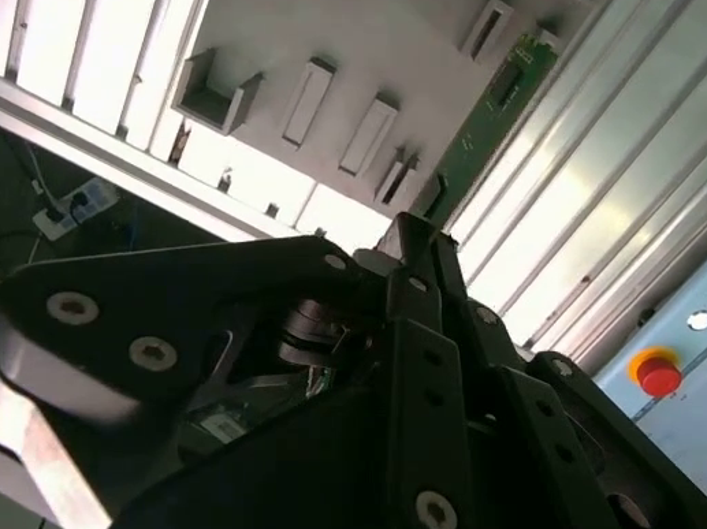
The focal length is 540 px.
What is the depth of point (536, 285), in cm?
43.2
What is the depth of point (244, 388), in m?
0.100
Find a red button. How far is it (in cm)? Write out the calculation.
Position in the image: (661, 377)
Opposite edges: (643, 362), (672, 391)
Size in the image = sqrt((672 - 643)^2 + (391 - 362)^2) = 41 px
Physical size: about 2.9 cm
Depth = focal length * physical size / size in the image = 540 * 2.9 / 41 = 38.2 cm
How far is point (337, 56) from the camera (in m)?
0.344
